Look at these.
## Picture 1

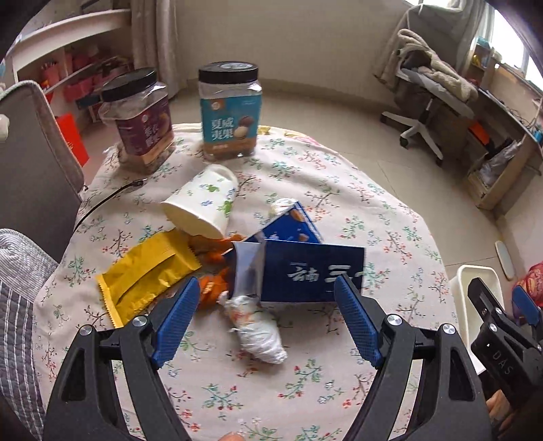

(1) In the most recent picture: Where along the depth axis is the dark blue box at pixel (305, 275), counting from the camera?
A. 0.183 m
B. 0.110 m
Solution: A
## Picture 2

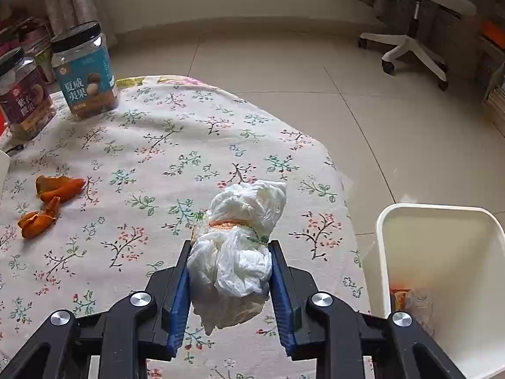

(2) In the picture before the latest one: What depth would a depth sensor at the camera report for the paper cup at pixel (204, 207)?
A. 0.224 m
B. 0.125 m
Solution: A
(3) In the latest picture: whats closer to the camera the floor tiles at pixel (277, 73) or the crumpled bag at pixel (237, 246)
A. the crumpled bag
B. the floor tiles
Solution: A
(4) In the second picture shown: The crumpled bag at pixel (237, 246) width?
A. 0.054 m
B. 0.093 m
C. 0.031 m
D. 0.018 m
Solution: C
